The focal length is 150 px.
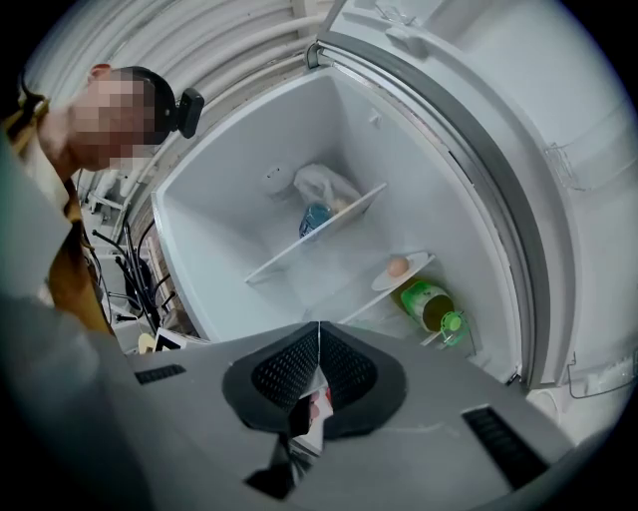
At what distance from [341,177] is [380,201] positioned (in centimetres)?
13.3

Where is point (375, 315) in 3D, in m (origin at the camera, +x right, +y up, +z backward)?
(0.217, -0.245, -0.542)

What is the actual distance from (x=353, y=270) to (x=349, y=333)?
1.673 ft

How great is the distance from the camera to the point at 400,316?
0.515 metres

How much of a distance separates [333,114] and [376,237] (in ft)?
1.444

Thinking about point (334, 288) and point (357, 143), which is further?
point (334, 288)

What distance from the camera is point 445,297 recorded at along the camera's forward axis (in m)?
0.277

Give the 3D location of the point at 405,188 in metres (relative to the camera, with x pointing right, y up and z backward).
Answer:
(0.174, 0.132, -0.267)

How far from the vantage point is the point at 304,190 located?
1.416ft

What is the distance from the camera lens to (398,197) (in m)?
0.306

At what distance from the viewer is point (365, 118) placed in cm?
22.2

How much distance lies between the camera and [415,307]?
310 millimetres

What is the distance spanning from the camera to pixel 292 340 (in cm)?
8.3

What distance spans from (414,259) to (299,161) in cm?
40.0

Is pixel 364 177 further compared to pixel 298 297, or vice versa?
pixel 298 297

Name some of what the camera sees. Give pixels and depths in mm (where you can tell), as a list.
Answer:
- small white plate [385, 280]: 336 mm
- green-capped bottle [431, 306]: 279 mm
- white bag [324, 185]: 418 mm
- open fridge door [588, 151]

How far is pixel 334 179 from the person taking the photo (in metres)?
0.409

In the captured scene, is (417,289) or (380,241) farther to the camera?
(380,241)
